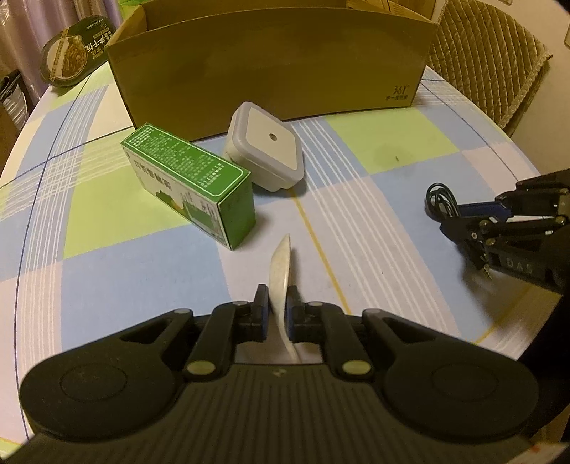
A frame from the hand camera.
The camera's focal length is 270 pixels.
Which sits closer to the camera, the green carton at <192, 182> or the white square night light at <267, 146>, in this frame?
green carton
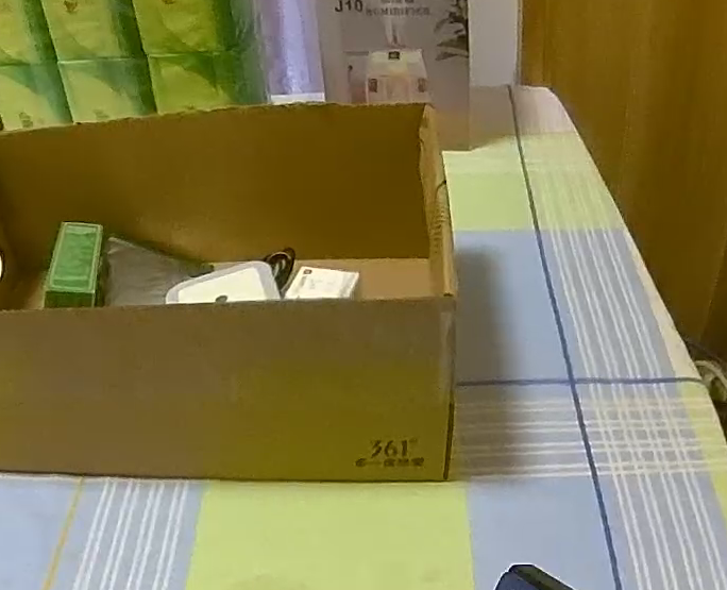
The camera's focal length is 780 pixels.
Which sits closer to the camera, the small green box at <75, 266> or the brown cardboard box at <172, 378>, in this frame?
brown cardboard box
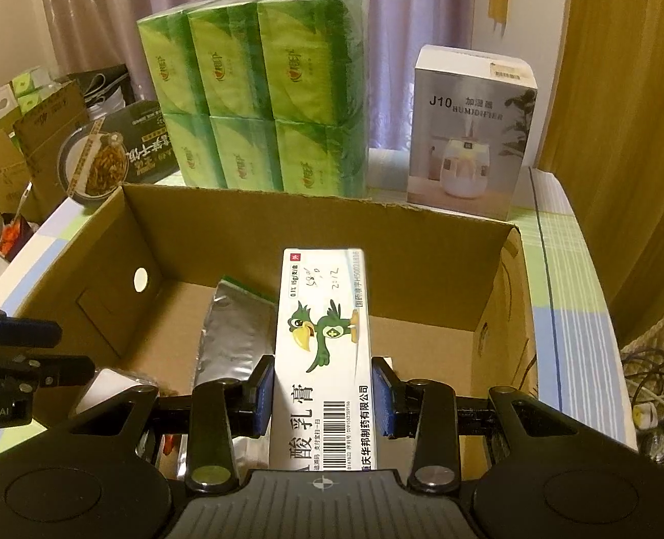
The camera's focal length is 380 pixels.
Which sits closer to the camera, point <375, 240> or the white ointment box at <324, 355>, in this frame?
white ointment box at <324, 355>
